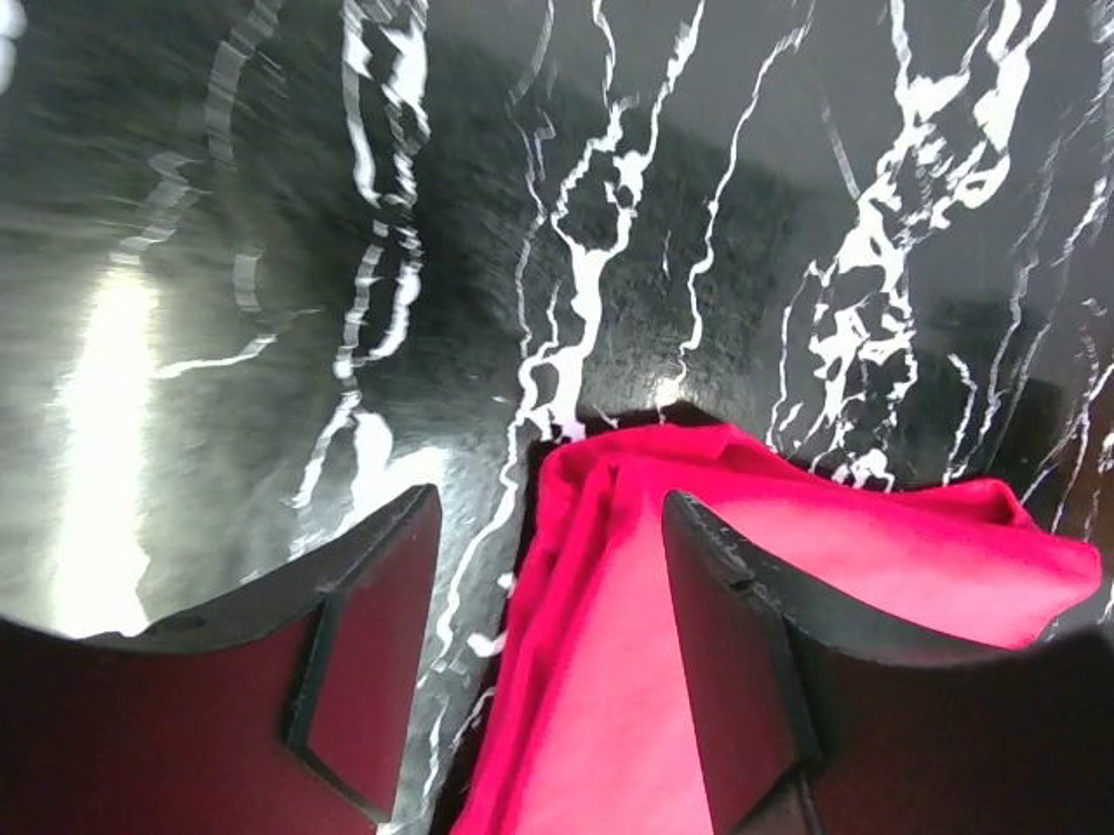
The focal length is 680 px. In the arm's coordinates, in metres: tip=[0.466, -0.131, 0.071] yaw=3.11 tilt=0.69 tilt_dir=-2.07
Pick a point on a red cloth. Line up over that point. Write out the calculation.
Red cloth: at (589, 747)
Where the gripper would land: (484, 439)
Offset right in the image ≈ 0.025 m
Offset up in the image ≈ -0.095 m
Image right, in the arm's axes = (cos(yaw), sin(yaw)) = (cos(3.11), sin(3.11)) = (-1.000, 0.032)
Image up, in the arm's axes = (-sin(yaw), cos(yaw)) = (-0.032, -1.000)
Move = offset right × image right + offset up × image up = 0.025 × (-1.000, 0.032) + (-0.095) × (-0.032, -1.000) = (-0.022, 0.096) m
New position = tip + move = (0.466, -0.131) + (-0.022, 0.096) = (0.444, -0.035) m
Length of the move = √((-0.022)² + 0.096²) = 0.098 m
Lined up to begin with (within 0.02 m)? 0.098 ≥ 0.02, so no
